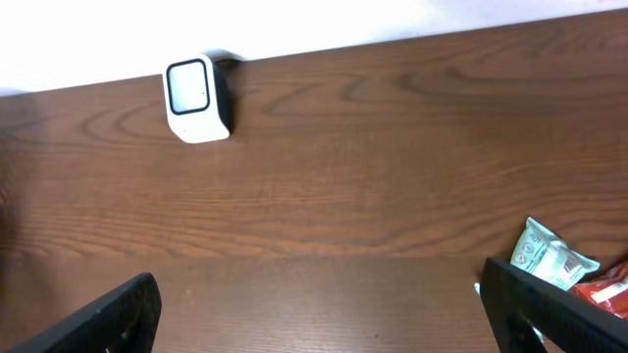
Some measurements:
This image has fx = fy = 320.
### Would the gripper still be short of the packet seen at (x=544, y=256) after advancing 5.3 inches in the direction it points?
yes

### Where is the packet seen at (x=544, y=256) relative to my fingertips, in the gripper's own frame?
right 282 millimeters, down 178 millimeters and forward 239 millimeters

